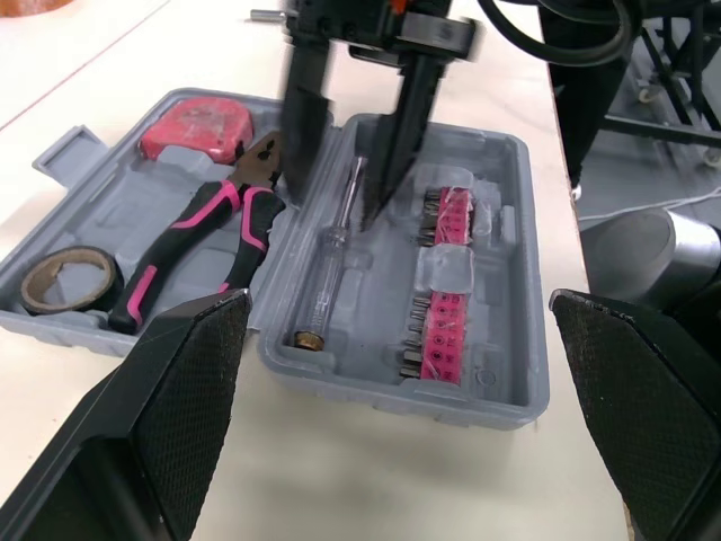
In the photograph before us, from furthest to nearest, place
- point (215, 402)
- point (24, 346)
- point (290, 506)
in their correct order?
point (24, 346)
point (290, 506)
point (215, 402)

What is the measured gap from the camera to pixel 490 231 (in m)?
0.244

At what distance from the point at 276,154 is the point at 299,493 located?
190 millimetres

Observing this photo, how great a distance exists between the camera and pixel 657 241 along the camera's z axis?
334 mm

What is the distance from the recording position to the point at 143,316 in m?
0.200

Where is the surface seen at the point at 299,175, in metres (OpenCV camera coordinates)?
(-0.030, -0.046, 0.214)

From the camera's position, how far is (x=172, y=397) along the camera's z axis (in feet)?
0.208

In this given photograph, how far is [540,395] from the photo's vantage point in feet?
0.580

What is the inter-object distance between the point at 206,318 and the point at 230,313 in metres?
0.012

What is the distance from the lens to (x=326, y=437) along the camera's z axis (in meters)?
0.173

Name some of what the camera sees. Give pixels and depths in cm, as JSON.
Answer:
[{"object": "tape roll", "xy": [68, 277], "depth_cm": 21.2}, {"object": "red tape measure", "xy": [203, 118], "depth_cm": 28.6}]

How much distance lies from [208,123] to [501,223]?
0.192 m

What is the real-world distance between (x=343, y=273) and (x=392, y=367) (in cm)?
5.5

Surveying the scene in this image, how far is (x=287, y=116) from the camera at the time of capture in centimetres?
20.2

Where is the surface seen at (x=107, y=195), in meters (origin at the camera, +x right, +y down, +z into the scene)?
(-0.144, -0.043, 0.250)

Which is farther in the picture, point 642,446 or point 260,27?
point 260,27

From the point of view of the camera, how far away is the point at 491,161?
291 mm

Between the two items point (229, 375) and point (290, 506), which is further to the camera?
point (290, 506)
